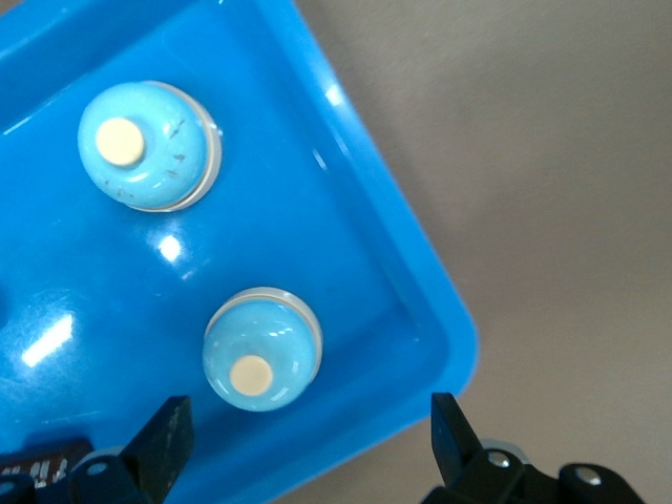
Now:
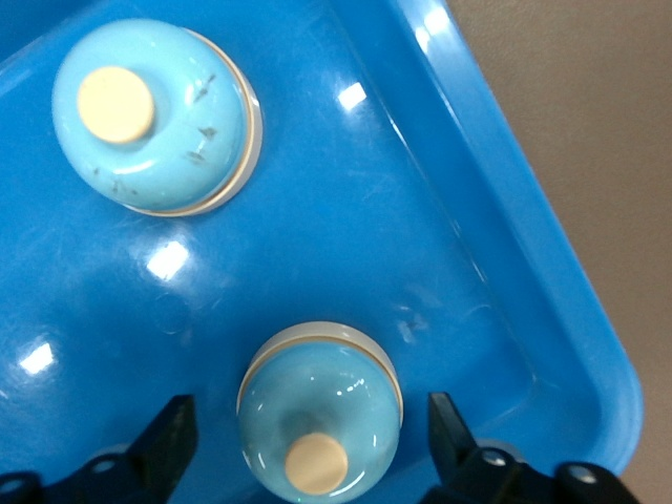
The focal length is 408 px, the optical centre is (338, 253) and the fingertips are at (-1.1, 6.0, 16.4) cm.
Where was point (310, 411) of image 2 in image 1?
[249, 342]
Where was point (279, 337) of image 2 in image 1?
[234, 297]
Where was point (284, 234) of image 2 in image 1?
[237, 224]
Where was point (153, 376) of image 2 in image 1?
[145, 326]
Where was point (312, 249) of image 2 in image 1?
[258, 234]
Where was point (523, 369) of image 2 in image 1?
[409, 320]
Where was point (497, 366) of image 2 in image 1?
[392, 319]
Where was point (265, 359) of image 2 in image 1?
[222, 311]
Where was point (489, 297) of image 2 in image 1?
[384, 270]
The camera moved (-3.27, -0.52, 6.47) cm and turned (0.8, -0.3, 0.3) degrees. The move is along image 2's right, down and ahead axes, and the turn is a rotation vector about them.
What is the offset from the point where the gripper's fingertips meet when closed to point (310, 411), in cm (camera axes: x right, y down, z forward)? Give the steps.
Match in image 1: (249, 342)
Lens distortion: small
Without the rotation = (249, 342) rotated by (-0.8, 0.3, -0.3) degrees = (251, 348)
Parallax in y = 348 - 411 = -63 px
Pixels from centre = 348 - 253 = 95 px
Depth = (focal length × move down - pixels from centre × move ahead) / parallax = (408 × (-0.52) - 95 × 6.47) / (-63) = (-212.16 - 614.65) / (-63) = -826.81 / (-63) = 13.1 cm
Right of the camera = (x - centre x) × depth / focal length = (310 - 338) × 13.1 / 408 = -0.9 cm
Down from the camera = (y - centre y) × depth / focal length = (411 - 253) × 13.1 / 408 = 5.1 cm
From the fingertips = (right, down, depth) - fingertips = (-0.9, 5.1, 13.1) - (-1.1, 6.0, 16.4) = (0.2, -0.9, -3.3) cm
Between the fingers? maybe
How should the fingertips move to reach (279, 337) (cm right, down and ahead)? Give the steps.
Match in image 1: (234, 297)
Lens distortion: small
Without the rotation = (234, 297) rotated by (-0.8, 0.3, -0.3) degrees = (236, 303)
Parallax in x = 236 - 279 = -43 px
Pixels from centre = 236 - 338 = -102 px
Depth = (focal length × move right - pixels from centre × move ahead) / parallax = (408 × (-3.27) - (-102) × 6.47) / (-43) = (-1334.16 - (-659.94)) / (-43) = -674.22 / (-43) = 15.7 cm
Right of the camera = (x - centre x) × depth / focal length = (279 - 338) × 15.7 / 408 = -2.3 cm
Down from the camera = (y - centre y) × depth / focal length = (337 - 253) × 15.7 / 408 = 3.2 cm
From the fingertips = (right, down, depth) - fingertips = (-2.3, 3.2, 15.7) - (-1.1, 6.0, 16.4) = (-1.2, -2.8, -0.7) cm
Between the fingers? no
